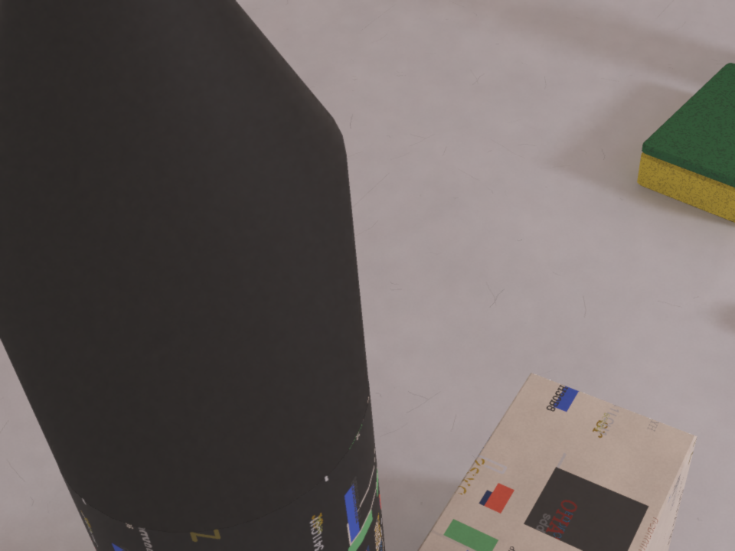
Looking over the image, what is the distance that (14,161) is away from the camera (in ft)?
0.622

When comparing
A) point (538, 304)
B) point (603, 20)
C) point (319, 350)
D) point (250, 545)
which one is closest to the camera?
point (319, 350)

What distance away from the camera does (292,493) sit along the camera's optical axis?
0.246 m

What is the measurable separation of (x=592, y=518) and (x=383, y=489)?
126 mm

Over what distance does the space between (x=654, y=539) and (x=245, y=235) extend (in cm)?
21.2

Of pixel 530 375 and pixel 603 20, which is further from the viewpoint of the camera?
pixel 603 20

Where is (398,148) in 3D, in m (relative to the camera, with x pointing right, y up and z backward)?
(0.019, 0.080, -0.623)

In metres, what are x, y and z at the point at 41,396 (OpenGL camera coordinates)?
(-0.073, -0.027, -0.224)

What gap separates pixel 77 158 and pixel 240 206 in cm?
3.2

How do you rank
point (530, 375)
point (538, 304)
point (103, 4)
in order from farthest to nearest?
point (538, 304), point (530, 375), point (103, 4)

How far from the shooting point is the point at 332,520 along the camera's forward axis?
0.266 meters

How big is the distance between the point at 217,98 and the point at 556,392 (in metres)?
0.220

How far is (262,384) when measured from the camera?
0.712ft

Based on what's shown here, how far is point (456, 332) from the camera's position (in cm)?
50.2

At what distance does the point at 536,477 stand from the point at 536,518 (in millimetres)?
17

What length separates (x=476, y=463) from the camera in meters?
0.349

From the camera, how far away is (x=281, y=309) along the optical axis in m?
0.208

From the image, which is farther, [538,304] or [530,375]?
[538,304]

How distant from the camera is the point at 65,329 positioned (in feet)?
0.650

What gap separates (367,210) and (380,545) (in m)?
0.292

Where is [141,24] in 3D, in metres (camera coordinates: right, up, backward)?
(-0.041, 0.046, -0.180)

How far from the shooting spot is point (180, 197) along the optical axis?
188mm

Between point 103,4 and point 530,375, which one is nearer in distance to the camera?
point 103,4
